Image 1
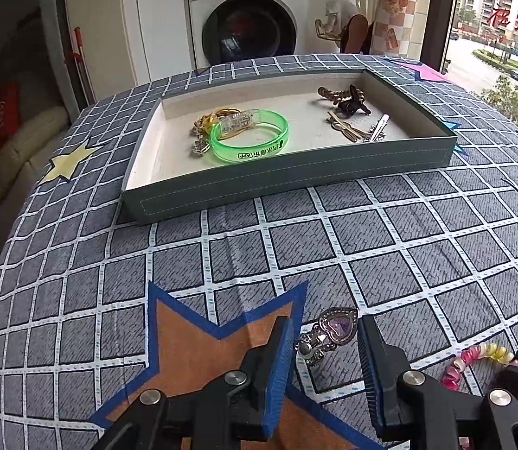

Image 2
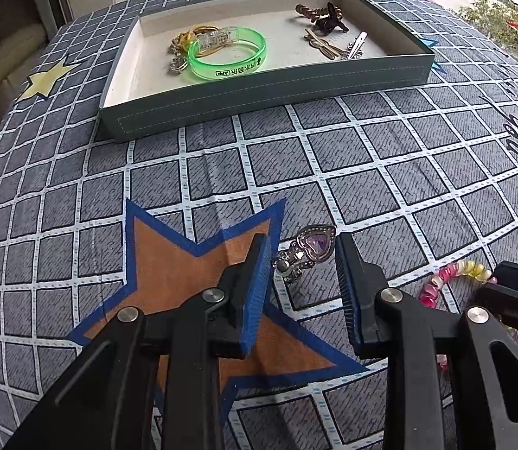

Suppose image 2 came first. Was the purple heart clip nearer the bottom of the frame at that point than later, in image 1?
no
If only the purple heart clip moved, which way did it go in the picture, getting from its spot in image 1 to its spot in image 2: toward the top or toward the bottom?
toward the top
